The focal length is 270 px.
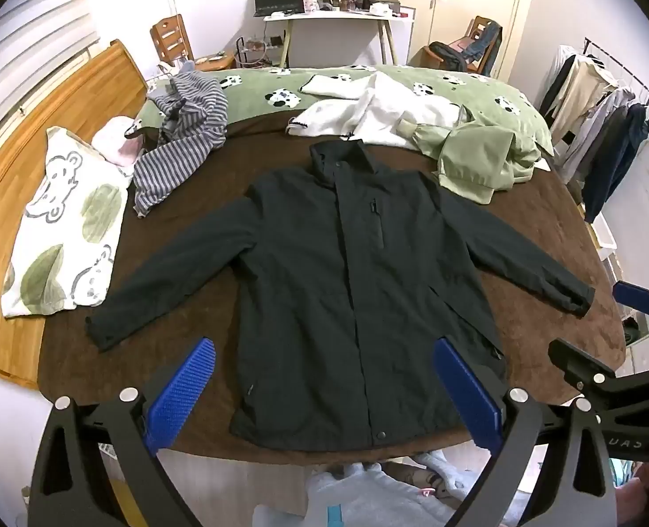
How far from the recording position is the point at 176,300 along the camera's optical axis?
0.55m

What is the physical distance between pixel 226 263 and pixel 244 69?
0.88 meters

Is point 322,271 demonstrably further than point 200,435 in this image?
Yes

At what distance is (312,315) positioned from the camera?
0.53 m

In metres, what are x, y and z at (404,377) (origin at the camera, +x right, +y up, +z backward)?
(0.153, -0.216, -0.467)

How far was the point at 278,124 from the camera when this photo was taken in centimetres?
83.8

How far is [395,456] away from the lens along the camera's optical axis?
40.6 centimetres

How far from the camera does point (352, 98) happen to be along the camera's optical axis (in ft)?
2.57

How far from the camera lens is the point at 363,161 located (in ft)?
2.36

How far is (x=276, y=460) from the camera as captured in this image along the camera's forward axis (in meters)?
0.40

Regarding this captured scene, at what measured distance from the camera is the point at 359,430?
0.41 meters

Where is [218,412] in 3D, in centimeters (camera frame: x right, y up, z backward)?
(-20.4, -28.9, -43.9)

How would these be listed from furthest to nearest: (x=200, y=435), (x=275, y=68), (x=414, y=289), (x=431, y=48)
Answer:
1. (x=431, y=48)
2. (x=275, y=68)
3. (x=414, y=289)
4. (x=200, y=435)

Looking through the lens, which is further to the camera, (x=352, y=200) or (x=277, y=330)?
(x=352, y=200)

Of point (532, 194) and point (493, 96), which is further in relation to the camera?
point (493, 96)

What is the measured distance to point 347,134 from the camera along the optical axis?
2.737 feet

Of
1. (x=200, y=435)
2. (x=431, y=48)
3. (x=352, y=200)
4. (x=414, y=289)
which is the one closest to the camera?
(x=200, y=435)

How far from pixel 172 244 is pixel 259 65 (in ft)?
5.63

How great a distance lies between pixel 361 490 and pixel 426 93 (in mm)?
1164

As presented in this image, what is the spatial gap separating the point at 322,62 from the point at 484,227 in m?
2.01

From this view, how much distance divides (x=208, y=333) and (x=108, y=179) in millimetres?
716

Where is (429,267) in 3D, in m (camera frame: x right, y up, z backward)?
(0.240, -0.009, -0.587)

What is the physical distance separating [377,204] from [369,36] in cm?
192.6
